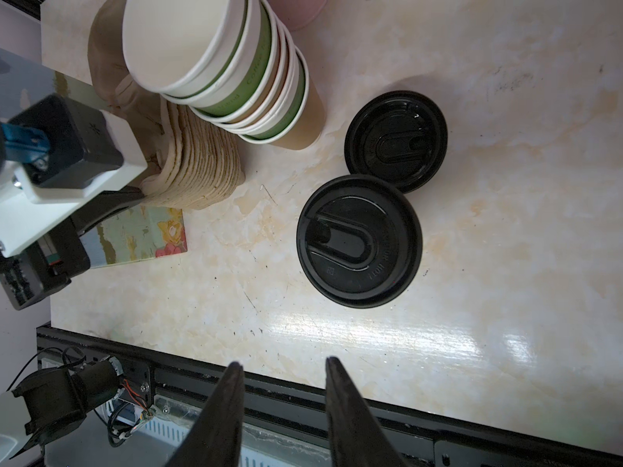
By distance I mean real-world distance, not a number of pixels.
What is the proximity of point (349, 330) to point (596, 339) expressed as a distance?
203 millimetres

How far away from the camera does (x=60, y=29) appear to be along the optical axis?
1.660ft

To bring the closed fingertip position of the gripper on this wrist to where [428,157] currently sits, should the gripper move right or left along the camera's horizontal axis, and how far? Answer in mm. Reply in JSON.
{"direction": "right", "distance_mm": 113}

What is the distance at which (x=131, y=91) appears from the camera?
0.245 meters

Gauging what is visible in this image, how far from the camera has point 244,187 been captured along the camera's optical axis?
35.4 centimetres

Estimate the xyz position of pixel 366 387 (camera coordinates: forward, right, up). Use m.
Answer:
(0.308, 0.059, -0.161)

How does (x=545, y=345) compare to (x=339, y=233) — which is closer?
(x=339, y=233)

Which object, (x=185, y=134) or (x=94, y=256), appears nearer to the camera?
(x=185, y=134)

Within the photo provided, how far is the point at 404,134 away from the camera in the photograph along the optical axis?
0.261 meters

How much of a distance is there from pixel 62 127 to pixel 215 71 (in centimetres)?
8.2

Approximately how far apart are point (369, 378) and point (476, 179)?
0.732 feet

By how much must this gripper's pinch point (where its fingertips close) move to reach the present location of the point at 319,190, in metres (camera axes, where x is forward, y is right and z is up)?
(0.102, 0.014, 0.078)

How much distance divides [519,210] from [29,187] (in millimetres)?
354

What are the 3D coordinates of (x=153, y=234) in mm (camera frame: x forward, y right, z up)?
(341, -220, -1)

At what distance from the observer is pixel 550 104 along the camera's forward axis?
0.805 feet

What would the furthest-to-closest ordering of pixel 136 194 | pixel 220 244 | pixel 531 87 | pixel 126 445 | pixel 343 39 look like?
pixel 126 445
pixel 220 244
pixel 343 39
pixel 531 87
pixel 136 194

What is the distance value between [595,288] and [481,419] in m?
0.145

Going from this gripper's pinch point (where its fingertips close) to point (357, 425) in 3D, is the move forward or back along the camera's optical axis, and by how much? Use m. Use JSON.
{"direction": "back", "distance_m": 0.030}

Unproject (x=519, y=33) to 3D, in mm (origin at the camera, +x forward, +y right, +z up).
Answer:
(250, 186, 168)

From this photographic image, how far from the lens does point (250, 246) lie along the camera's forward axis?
0.354 meters

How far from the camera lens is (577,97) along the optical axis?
0.239 m

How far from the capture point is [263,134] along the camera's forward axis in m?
0.228

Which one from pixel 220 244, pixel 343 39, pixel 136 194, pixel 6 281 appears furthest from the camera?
pixel 220 244

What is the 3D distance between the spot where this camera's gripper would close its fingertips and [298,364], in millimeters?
262

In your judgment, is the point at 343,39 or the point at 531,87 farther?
the point at 343,39

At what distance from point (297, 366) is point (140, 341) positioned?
303 millimetres

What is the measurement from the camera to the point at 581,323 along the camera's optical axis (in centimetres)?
24.5
